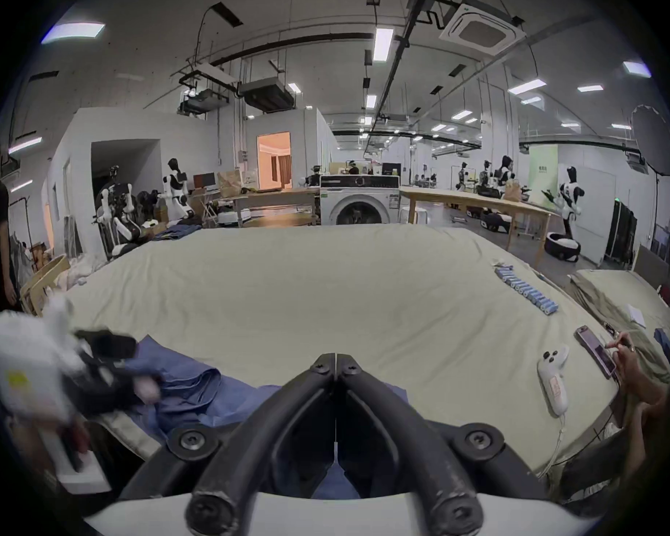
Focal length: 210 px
Operator: What's the distance to the spot at (423, 331) from the camera position (mm)?
Robot: 344
Operator: How far apart are the spot at (496, 207) and the spot at (423, 331) in real space, point to point (mm)?
Robot: 1644
Operator: How far from the camera would you say the spot at (400, 159) is (mm)?
Robot: 6729
Operator: How far is the spot at (217, 266) located from the spot at (285, 118) (mm)?
Robot: 6559
Operator: Find the distance between the spot at (285, 118) and the camera. (in mm)
Robot: 5177
